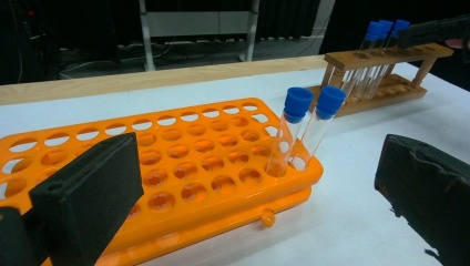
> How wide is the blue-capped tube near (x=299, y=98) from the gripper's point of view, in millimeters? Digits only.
14
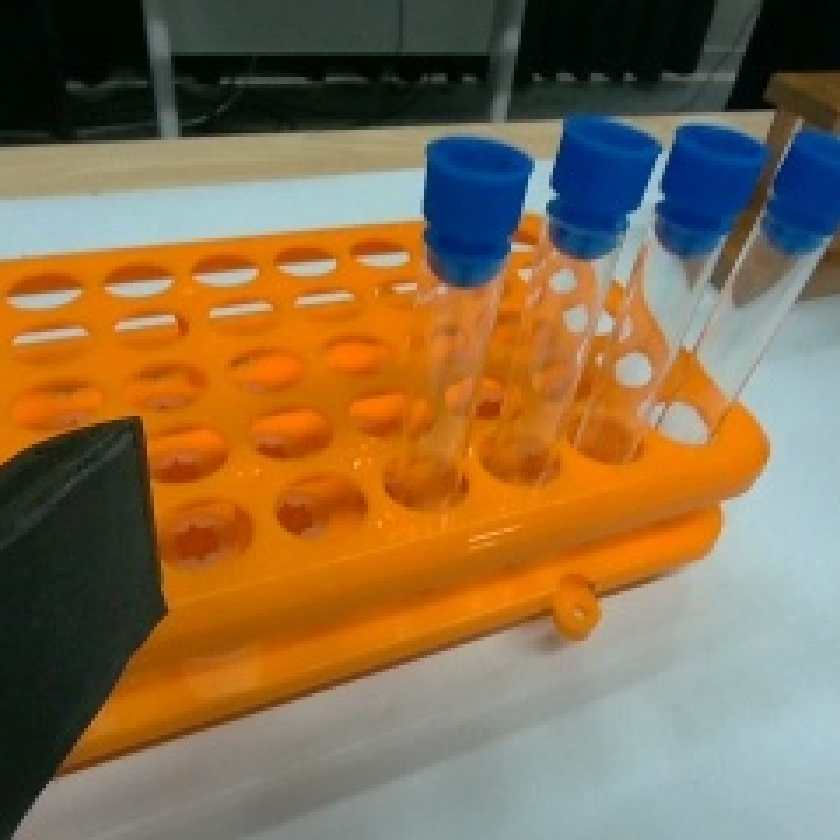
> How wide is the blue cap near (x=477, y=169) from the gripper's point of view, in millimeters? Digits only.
14
